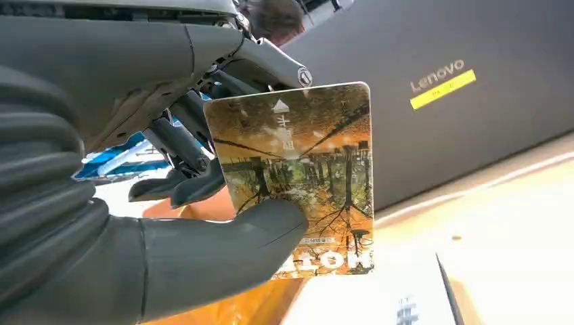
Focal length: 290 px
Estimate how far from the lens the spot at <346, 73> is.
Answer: Around 13 inches
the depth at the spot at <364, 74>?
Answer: Around 13 inches
